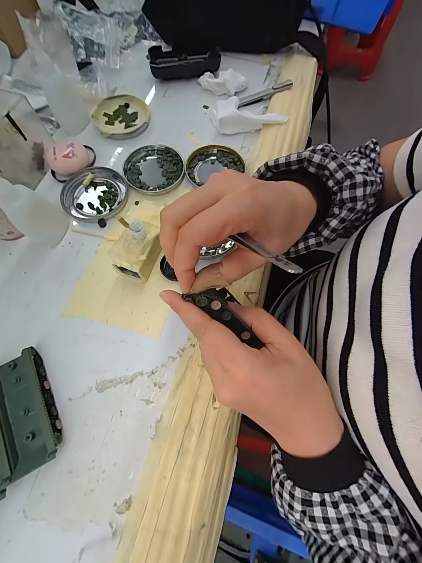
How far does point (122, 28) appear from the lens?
40.2 cm

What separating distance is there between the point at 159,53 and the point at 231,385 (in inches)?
19.18

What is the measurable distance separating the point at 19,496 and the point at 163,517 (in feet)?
0.41

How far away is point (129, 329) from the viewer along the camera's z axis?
23.9 centimetres

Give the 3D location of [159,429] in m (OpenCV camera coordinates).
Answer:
(-0.047, 0.136, 0.209)

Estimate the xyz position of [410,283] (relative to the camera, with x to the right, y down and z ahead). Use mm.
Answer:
(140, 1, 159)

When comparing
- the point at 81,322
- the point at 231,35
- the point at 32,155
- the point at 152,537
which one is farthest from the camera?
the point at 231,35

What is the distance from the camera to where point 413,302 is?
156 millimetres

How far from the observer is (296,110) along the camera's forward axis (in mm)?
344

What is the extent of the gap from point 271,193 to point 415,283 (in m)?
0.12

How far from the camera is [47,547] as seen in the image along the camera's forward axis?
0.18m

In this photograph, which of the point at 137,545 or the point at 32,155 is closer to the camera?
the point at 137,545

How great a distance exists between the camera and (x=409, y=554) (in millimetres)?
175

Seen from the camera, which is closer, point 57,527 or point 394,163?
point 57,527

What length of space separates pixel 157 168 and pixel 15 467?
34.3 cm

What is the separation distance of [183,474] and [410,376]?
7.35 inches

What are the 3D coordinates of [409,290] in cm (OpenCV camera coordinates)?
(13.9, 0.6, 15.9)

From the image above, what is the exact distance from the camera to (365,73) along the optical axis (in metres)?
1.60

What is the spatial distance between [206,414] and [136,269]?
0.15 metres

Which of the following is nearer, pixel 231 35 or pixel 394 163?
pixel 394 163

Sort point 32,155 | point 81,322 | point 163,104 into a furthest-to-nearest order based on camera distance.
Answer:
point 163,104, point 32,155, point 81,322

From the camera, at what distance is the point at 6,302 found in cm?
24.1

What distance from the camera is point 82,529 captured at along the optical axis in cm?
18.7
